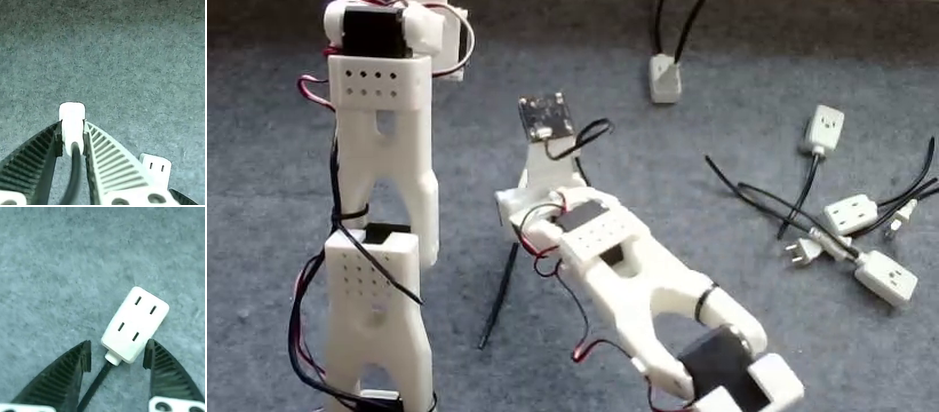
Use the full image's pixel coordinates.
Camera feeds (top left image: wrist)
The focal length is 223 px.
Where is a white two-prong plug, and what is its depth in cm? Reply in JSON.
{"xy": [71, 118], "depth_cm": 12.7}
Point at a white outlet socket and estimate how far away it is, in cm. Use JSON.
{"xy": [156, 165], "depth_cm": 23.2}
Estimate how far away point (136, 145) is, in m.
0.256
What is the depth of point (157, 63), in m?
0.270
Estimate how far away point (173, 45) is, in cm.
27.2
